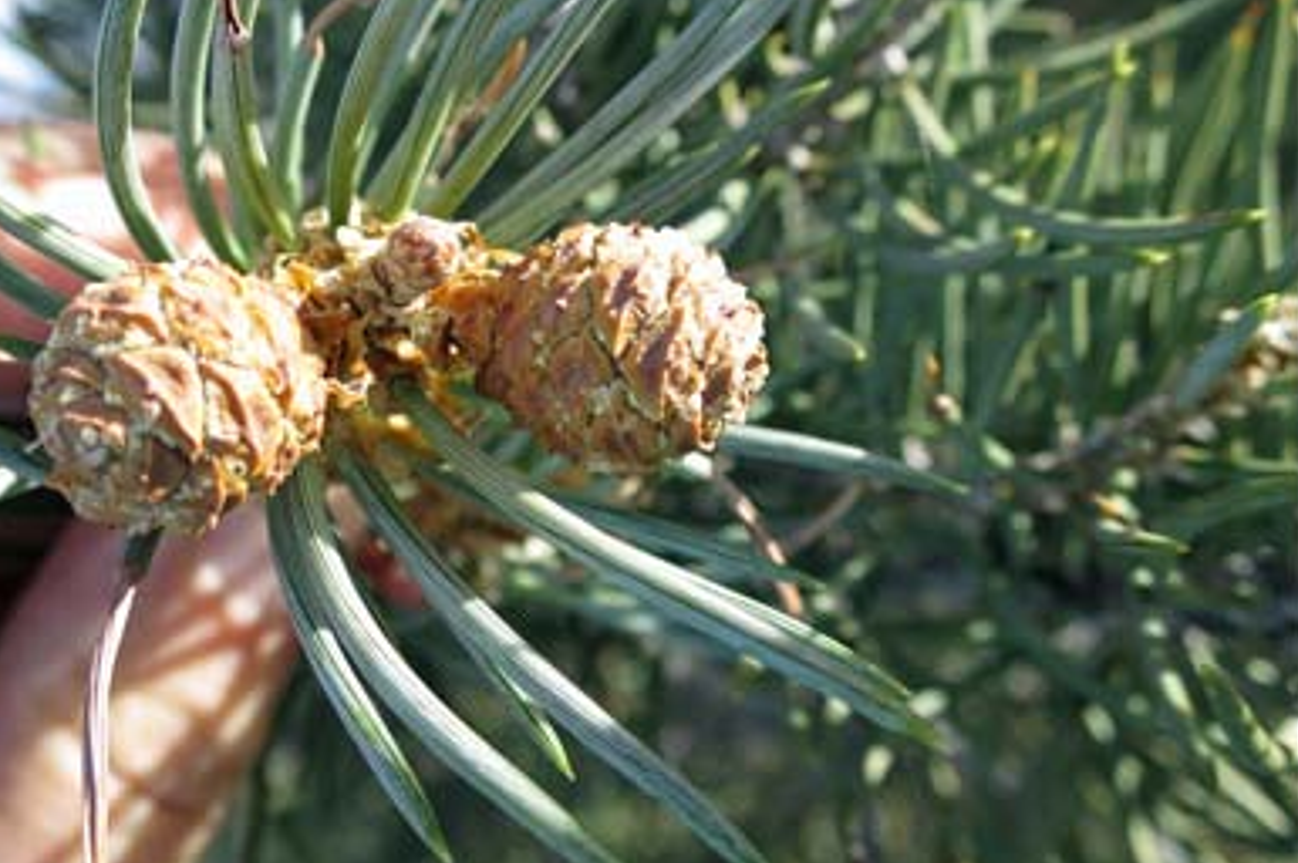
How far is the young pine cone located at 618,345 from where the picture was taken?
A: 27.4 cm
B: 55.4 cm
C: 13.6 cm
=> C: 13.6 cm
From where the camera stands, is point 193,723 or point 598,369 closer?
A: point 193,723
B: point 598,369
=> B: point 598,369
Camera distance of point 166,611?
A: 9.9 cm
B: 19.6 cm
C: 76.6 cm
D: 38.7 cm
=> B: 19.6 cm
what is distance of point 898,520 to the camera
A: 19.8 cm
B: 14.0 cm
=> A: 19.8 cm
